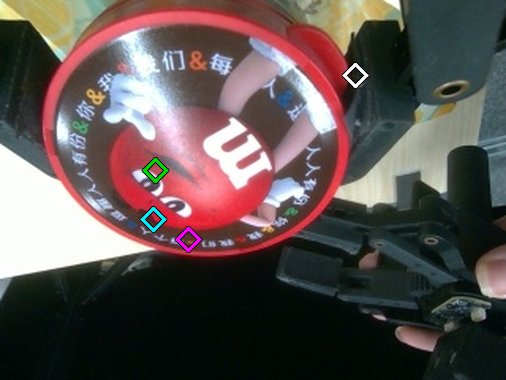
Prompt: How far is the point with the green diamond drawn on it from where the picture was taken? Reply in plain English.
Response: That's 3 inches.

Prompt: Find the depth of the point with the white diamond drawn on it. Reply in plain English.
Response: 3 inches from the camera.

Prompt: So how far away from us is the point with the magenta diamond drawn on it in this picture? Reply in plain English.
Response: Maybe 4 inches.

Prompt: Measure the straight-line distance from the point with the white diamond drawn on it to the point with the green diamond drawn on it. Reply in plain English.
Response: It's about 2 inches.

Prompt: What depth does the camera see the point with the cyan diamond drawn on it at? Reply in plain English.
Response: 4 inches.

